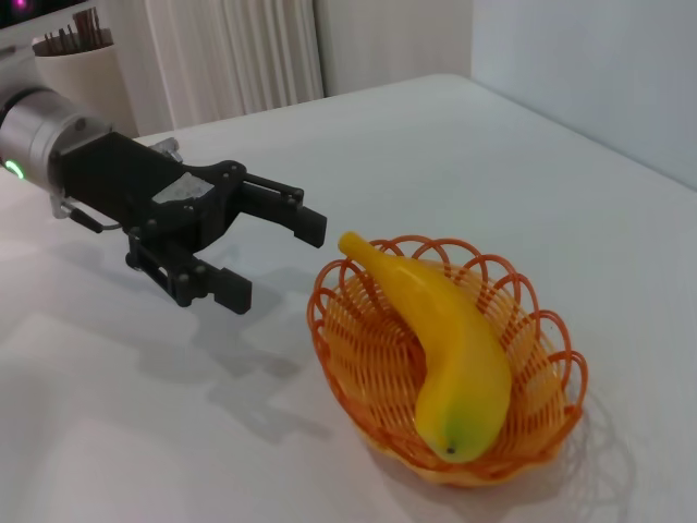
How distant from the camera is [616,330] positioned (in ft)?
1.29

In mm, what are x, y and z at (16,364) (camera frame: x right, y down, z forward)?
(-213, 64, 418)

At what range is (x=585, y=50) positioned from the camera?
2.013ft

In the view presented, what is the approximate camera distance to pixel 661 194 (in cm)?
52.8

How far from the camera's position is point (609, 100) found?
60.2 cm

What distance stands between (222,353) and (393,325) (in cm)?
10.8

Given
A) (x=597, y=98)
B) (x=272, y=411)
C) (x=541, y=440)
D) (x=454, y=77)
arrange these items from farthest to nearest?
(x=454, y=77), (x=597, y=98), (x=272, y=411), (x=541, y=440)

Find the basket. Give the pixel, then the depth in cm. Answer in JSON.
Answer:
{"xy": [382, 385], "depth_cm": 35.7}

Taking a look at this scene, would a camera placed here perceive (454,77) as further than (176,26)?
No

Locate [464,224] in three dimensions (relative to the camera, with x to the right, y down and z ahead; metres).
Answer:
(0.085, -0.030, 0.515)

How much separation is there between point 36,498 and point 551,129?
54.6 centimetres

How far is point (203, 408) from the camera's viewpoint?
1.215 ft

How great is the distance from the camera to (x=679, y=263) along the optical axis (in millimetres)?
446

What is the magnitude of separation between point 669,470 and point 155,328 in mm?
311

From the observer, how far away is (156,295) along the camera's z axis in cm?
47.1

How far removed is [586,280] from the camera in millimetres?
440

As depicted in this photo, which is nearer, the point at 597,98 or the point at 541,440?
the point at 541,440

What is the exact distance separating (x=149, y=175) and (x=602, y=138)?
0.43 meters
